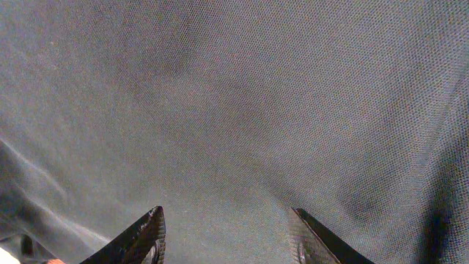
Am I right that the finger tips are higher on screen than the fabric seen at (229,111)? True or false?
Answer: false
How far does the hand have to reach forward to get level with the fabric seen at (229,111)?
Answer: 47 millimeters
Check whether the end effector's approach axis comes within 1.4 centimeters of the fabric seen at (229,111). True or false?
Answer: false
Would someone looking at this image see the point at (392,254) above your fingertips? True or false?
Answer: false
